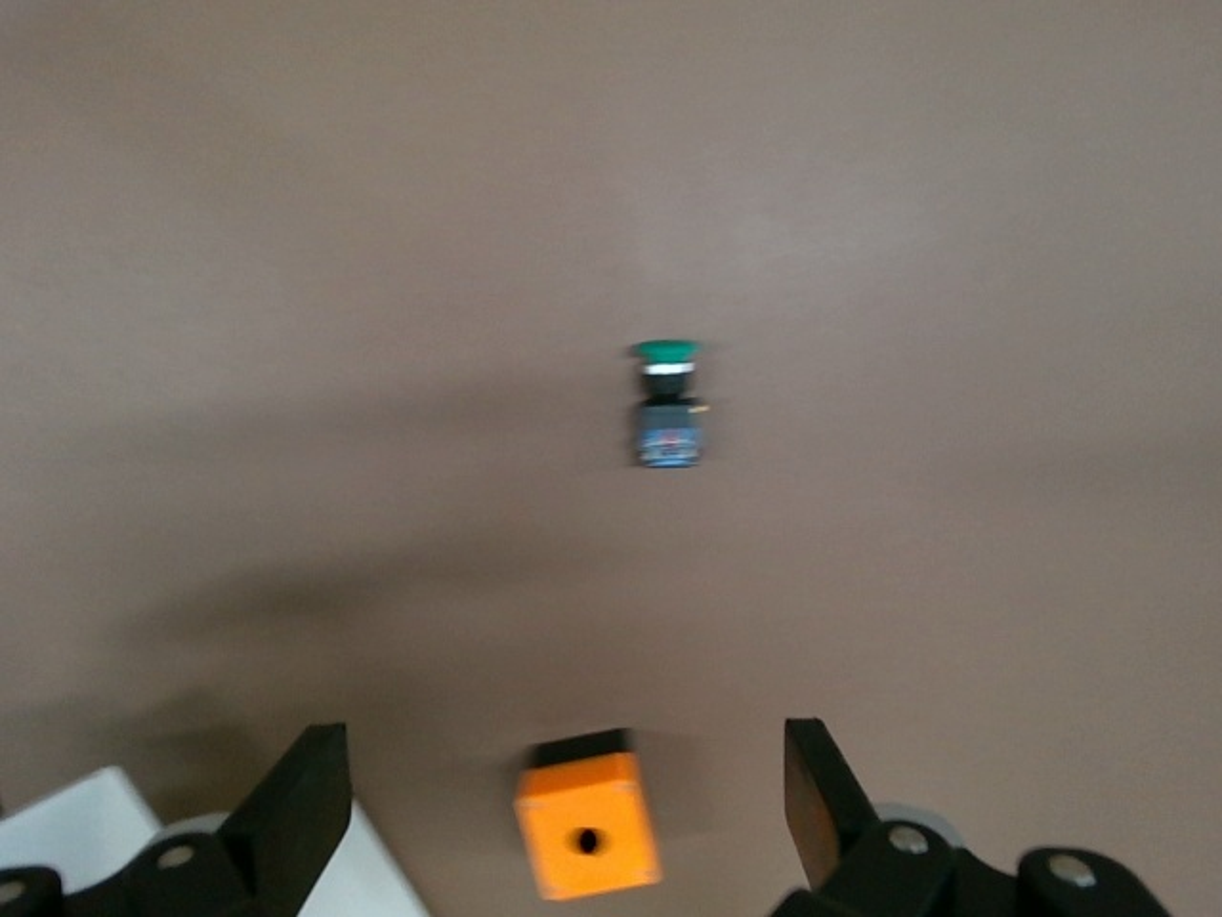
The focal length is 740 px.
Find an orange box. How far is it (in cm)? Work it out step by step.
Pixel: (583, 816)
Edges: (523, 830), (644, 803)
Size in pixels = sqrt((644 - 523)^2 + (830 - 803)^2) = 124 px
Actual size ≈ 8.3 cm
Depth = focal length * actual size / size in pixels = 740 * 8.3 / 124 = 49.5 cm
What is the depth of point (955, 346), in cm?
47.8
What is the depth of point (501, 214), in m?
0.464
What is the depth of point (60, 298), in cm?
47.6
